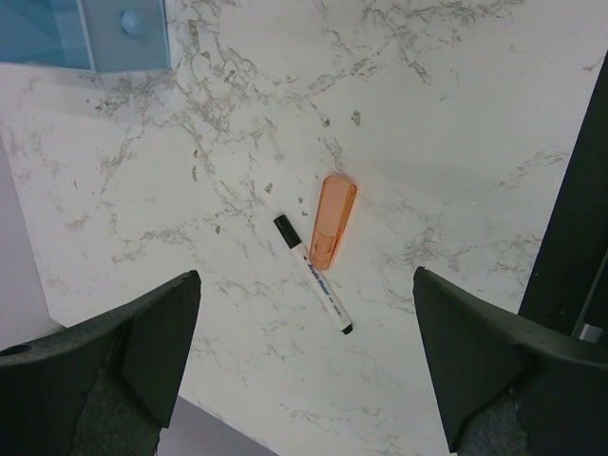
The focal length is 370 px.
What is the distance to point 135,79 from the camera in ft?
1.23

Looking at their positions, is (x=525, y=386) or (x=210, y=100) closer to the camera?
(x=525, y=386)

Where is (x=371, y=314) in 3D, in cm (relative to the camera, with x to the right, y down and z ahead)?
(5.5, 7.5, 32.8)

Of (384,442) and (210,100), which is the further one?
(384,442)

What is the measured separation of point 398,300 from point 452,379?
205mm

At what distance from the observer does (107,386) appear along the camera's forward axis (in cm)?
8.2

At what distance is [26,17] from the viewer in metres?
0.38

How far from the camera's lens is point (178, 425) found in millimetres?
551

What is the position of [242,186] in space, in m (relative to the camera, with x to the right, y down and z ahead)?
(-0.063, -0.040, 0.351)

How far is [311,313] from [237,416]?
223mm

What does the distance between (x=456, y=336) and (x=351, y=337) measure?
0.25 meters

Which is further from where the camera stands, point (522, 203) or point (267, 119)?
point (267, 119)

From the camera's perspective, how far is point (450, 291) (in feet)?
0.37

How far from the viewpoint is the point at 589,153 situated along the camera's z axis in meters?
0.22

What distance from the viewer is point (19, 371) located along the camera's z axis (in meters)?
0.06

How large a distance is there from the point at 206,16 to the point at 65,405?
0.33m

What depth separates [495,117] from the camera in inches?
9.15
